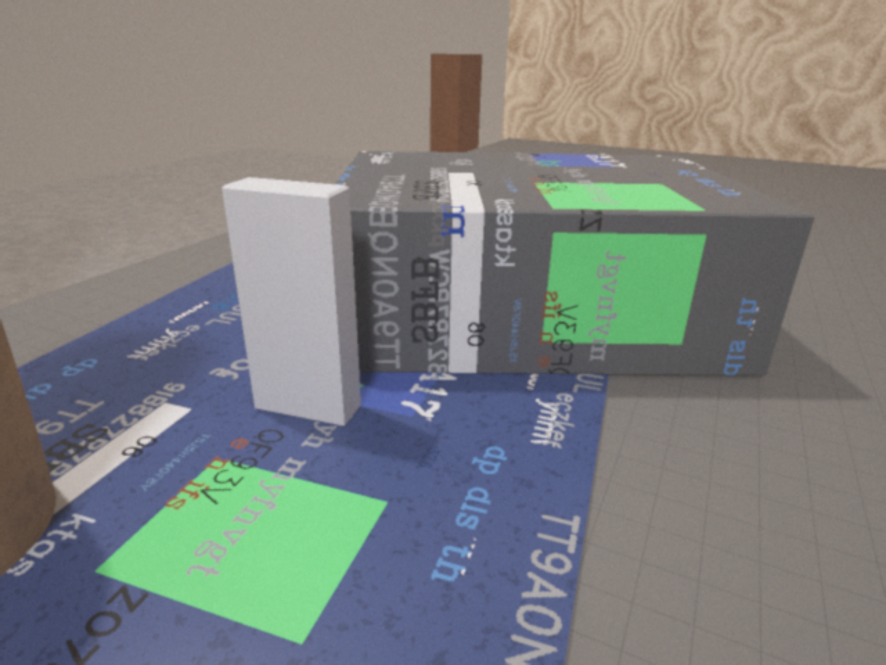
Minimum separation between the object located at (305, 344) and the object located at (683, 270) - 1.9 cm
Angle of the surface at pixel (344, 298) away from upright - 0 deg
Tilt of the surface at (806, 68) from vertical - 0 deg
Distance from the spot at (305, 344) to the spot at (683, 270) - 14.9 cm
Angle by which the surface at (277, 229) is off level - 90 deg
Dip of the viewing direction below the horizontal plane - 26 deg
